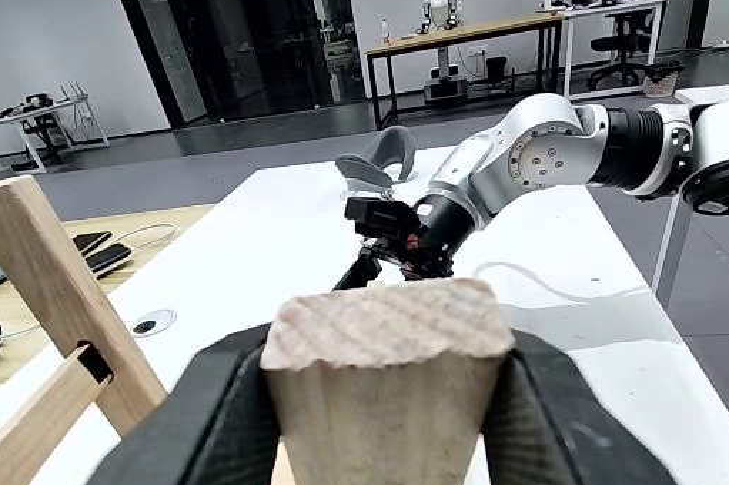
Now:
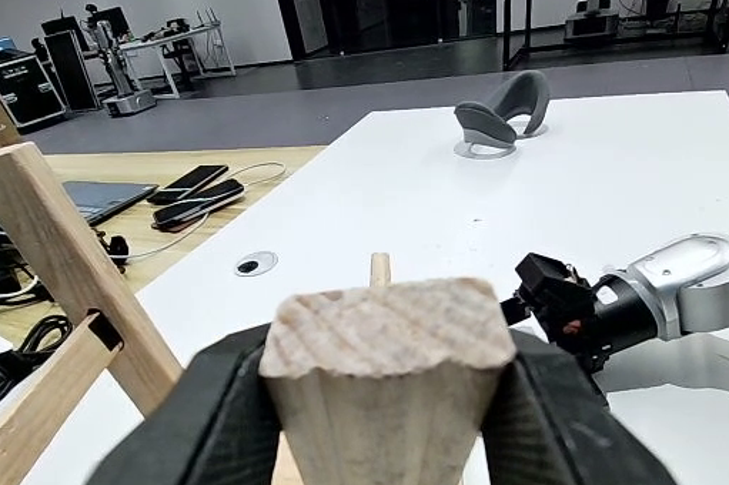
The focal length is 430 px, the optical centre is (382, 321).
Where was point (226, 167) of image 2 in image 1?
[108, 233]
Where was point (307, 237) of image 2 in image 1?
[205, 290]
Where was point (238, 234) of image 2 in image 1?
[130, 296]
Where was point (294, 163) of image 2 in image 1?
[184, 222]
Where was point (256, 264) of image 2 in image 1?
[153, 323]
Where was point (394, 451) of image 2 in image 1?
moved
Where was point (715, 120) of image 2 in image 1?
hidden
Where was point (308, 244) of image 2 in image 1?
[207, 296]
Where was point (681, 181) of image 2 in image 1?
[528, 208]
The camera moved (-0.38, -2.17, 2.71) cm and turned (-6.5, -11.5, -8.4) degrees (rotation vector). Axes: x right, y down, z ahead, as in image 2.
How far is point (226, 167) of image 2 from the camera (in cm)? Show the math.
Match in image 1: (108, 233)
Lens distortion: small
Corrected for the turn = (108, 233) rotated by (6.5, 11.5, 8.4) degrees = (228, 161)
Shift in y = 161 - 167 = -6 px, too small to triangulate
Depth by eye ≈ 88.9 cm
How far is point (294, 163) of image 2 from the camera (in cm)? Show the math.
Match in image 1: (184, 222)
Lens distortion: small
Corrected for the turn = (184, 222) rotated by (6.5, 11.5, 8.4) degrees = (295, 156)
Shift in y = 156 - 163 = -7 px, too small to triangulate
Depth by eye ≈ 85.6 cm
